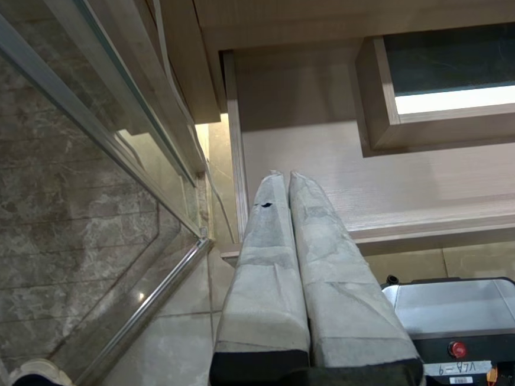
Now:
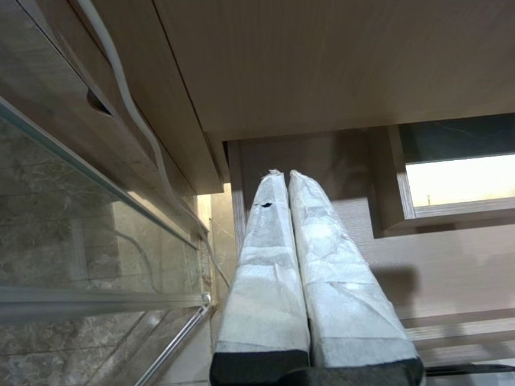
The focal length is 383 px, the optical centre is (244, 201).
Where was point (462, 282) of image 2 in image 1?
[446, 197]
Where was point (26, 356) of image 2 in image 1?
[29, 289]
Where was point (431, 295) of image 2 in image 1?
[413, 208]
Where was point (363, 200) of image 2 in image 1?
[353, 122]
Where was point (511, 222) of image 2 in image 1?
[491, 142]
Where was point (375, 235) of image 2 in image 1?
[364, 154]
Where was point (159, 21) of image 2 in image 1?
out of view
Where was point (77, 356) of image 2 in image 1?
[78, 289]
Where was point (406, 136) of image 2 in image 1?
[389, 66]
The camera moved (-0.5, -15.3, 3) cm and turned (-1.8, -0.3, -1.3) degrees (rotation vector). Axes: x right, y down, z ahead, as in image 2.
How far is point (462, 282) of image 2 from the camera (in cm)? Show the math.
Match in image 1: (446, 197)
Lens distortion: small
With the camera's turn undone = (446, 197) rotated by (1.8, 0.3, 1.3) degrees = (449, 190)
Disparity in y = 190 - 282 = -92 px
Pixels from centre = 190 - 201 = -11 px
Depth = (focal length × move down - pixels from centre × move ahead) / disparity = (383 × (-15.3) - (-11) × 3) / (-92) = (-5859.9 - (-33)) / (-92) = -5826.9 / (-92) = 63.3 cm
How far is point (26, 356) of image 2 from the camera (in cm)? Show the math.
Match in image 1: (29, 289)
Lens distortion: small
With the camera's turn undone = (29, 289) rotated by (1.8, 0.3, 1.3) degrees = (31, 271)
Disparity in y = 271 - 356 = -85 px
Pixels from centre = 271 - 201 = 70 px
Depth = (focal length × move down - pixels from centre × move ahead) / disparity = (383 × (-15.3) - 70 × 3) / (-85) = (-5859.9 - 210) / (-85) = -6069.9 / (-85) = 71.4 cm
